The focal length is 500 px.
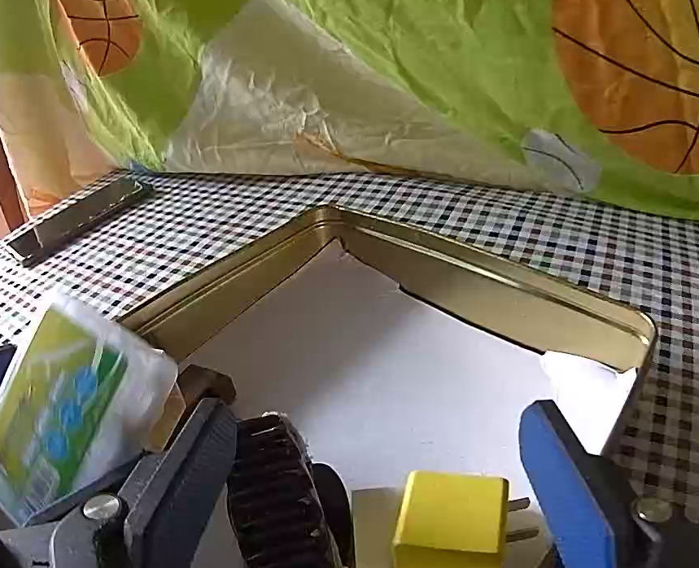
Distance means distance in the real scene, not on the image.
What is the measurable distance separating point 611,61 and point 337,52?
208mm

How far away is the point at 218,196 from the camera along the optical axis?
0.450m

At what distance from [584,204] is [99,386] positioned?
359 millimetres

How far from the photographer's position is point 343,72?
0.377m

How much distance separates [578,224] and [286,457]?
11.11 inches

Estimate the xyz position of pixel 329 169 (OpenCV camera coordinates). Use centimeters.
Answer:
(-1.9, -10.4, 44.6)

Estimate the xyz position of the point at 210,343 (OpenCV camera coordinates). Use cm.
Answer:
(-7.3, 3.1, 25.3)

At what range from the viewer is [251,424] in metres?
0.154

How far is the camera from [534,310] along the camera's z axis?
22.1 centimetres

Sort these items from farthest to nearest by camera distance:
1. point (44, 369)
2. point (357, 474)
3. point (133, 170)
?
point (133, 170) > point (357, 474) > point (44, 369)

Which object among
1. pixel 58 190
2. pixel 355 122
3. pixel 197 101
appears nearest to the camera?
pixel 355 122

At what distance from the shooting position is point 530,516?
15.4cm

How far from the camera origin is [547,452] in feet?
0.319

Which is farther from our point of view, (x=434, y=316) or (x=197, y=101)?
(x=197, y=101)

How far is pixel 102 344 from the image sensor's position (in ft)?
0.430

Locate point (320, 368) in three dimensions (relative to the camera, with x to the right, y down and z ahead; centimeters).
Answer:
(-1.4, 4.0, 23.8)

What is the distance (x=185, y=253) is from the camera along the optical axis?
365 mm

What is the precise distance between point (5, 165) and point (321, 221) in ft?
1.944

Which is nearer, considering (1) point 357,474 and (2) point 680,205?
(1) point 357,474

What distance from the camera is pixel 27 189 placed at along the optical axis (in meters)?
0.564

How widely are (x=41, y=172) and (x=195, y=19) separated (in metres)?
0.336

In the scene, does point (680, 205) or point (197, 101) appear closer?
point (680, 205)

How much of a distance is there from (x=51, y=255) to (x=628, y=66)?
1.575ft
